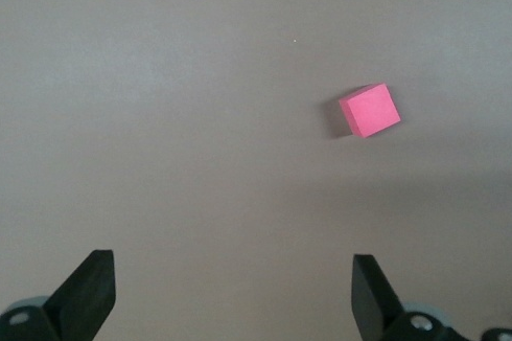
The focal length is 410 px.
Q1. How much space is there between your fingertips and the pink cube at (370,110)? No need to be exact.
A1. 447 mm

